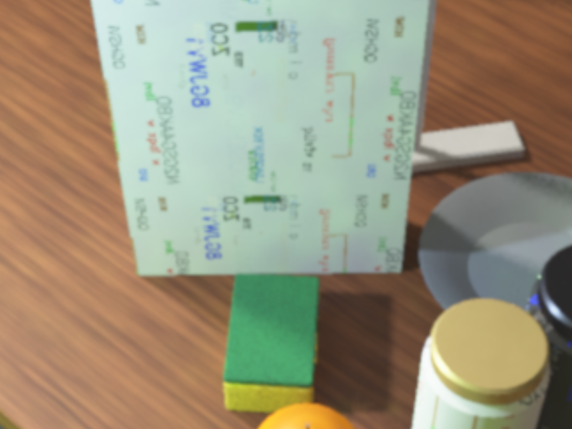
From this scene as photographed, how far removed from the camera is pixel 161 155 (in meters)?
0.77

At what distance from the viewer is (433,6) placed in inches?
32.42

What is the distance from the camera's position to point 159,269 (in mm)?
860

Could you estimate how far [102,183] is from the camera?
925 mm

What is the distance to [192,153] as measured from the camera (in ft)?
2.53

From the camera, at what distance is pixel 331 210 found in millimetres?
814

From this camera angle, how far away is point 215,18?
69.1 cm

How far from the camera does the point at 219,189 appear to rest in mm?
797

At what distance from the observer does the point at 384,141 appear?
766 mm
